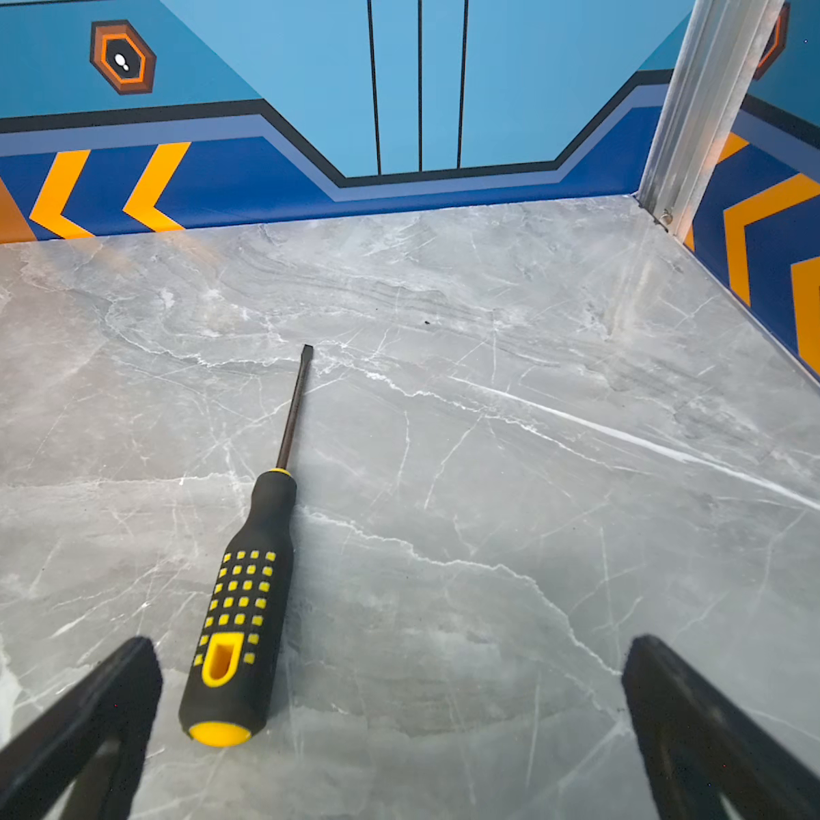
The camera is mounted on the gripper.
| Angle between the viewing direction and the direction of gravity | 43 degrees |
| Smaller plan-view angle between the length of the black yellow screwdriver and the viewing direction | 2 degrees |
